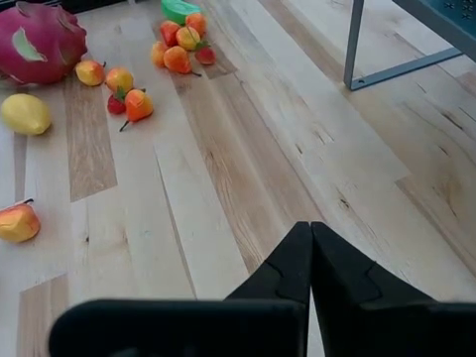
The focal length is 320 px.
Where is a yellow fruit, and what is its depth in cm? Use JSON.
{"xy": [25, 112], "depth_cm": 34.6}
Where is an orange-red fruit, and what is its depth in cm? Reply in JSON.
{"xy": [171, 28], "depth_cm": 44.1}
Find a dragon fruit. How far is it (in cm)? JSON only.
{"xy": [34, 41], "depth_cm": 36.8}
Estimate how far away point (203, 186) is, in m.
0.311
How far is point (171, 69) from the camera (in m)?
0.427
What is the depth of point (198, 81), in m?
0.409
